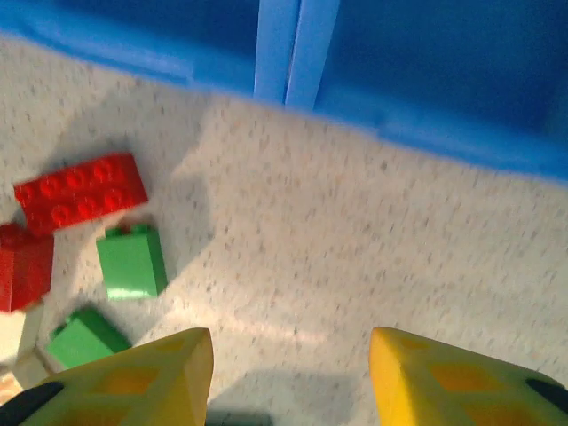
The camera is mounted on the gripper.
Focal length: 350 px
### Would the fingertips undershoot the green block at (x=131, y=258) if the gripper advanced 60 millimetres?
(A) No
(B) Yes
B

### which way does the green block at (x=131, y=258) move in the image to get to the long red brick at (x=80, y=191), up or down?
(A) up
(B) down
A

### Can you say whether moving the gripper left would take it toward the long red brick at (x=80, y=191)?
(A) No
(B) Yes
B

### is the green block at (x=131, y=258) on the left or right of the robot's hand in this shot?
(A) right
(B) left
B

